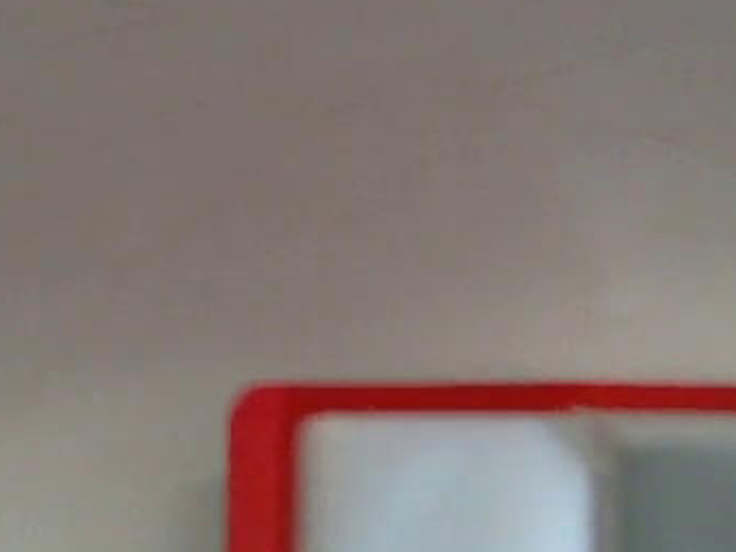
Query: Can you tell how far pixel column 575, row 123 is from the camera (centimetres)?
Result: It's roughly 18.4 cm from the lens.
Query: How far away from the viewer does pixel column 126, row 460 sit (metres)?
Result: About 0.170 m.
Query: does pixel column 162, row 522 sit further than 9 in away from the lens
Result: No
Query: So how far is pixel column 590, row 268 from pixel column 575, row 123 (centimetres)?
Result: Around 3.1 cm, point to point.
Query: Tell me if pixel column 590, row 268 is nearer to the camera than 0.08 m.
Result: No
